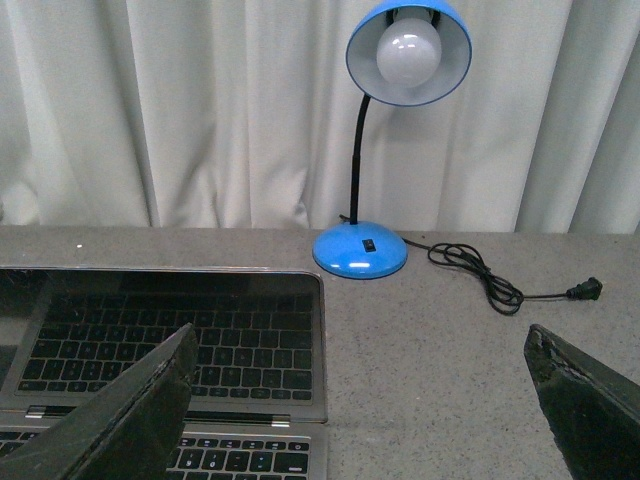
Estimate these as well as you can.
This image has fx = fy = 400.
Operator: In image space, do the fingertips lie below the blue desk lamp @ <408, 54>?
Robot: yes
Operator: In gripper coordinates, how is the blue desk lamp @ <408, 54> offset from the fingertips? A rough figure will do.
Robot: 71mm to the right, 39mm up, 325mm forward
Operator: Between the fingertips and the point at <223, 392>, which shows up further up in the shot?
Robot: the fingertips
